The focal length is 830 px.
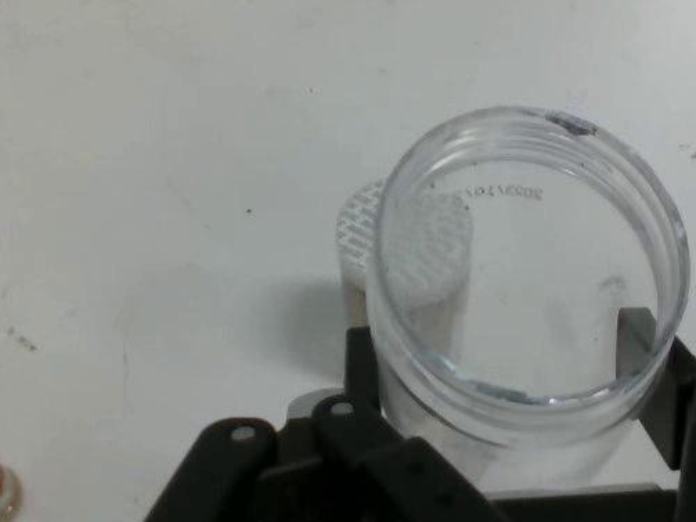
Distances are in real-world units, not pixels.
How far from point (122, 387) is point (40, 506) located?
7.5 centimetres

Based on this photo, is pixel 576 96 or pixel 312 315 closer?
pixel 312 315

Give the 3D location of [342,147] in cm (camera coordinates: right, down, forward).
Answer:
(-0.4, -7.9, 58.4)

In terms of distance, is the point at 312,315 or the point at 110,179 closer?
the point at 312,315

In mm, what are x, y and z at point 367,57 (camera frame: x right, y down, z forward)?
(15, -155, 637)

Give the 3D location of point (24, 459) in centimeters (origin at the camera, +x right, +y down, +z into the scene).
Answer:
(-17.5, 10.8, 46.2)

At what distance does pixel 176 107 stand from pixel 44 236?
0.445 ft

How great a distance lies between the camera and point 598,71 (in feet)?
2.02

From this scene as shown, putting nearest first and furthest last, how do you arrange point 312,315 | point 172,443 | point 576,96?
point 172,443
point 312,315
point 576,96

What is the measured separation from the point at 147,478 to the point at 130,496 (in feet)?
0.04

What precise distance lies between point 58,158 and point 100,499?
10.01 inches

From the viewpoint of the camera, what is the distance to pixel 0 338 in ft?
1.67

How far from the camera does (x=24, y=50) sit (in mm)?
660

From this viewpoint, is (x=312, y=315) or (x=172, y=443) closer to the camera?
(x=172, y=443)

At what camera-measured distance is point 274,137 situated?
593 millimetres

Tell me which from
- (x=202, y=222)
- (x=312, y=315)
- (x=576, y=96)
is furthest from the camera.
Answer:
(x=576, y=96)

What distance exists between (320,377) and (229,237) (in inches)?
4.73

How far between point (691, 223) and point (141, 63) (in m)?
0.41

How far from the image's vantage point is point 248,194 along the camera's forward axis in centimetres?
56.3

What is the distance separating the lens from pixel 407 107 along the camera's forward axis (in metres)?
0.60

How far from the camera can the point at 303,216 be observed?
0.55 meters

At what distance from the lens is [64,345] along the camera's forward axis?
0.50 m

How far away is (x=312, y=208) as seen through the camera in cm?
55.3
